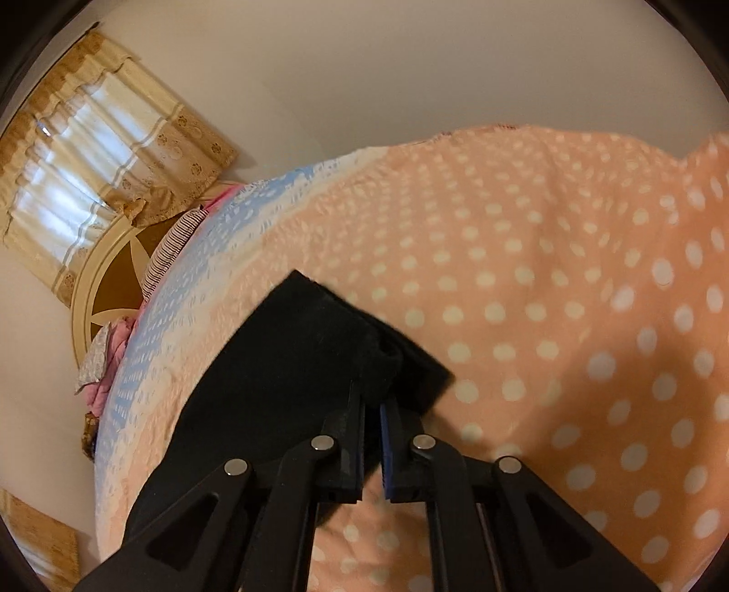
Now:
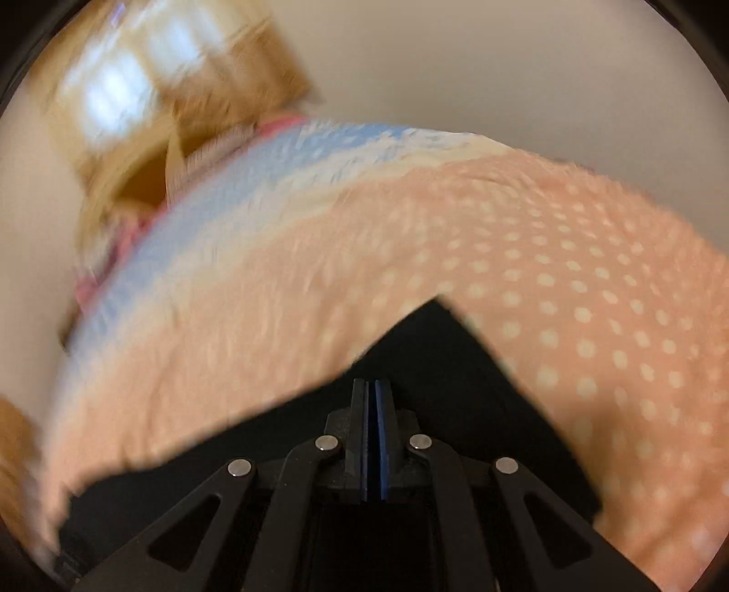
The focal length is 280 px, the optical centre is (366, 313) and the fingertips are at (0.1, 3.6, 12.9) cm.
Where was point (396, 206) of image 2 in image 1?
[297, 232]
